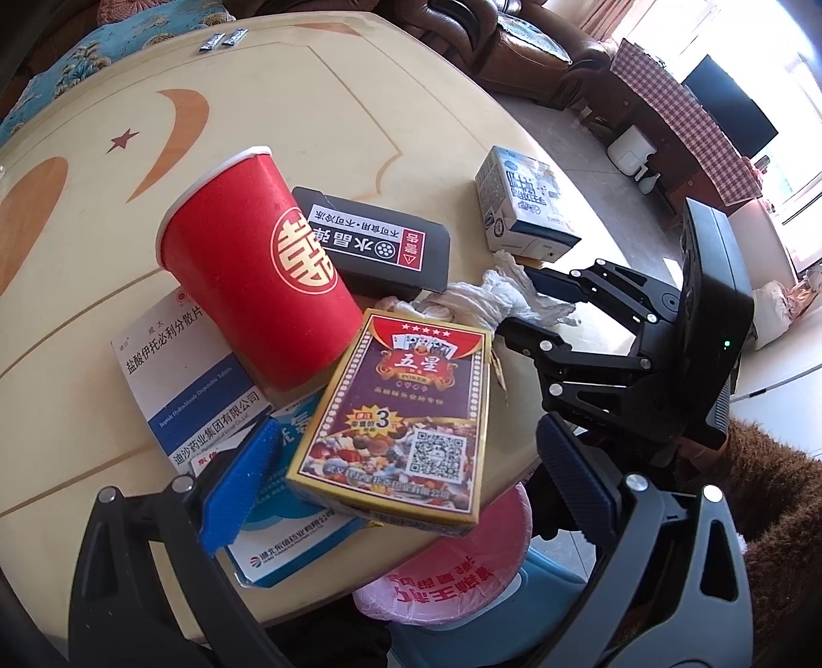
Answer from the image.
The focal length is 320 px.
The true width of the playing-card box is 59 millimetres.
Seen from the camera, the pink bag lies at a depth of 396 millimetres.
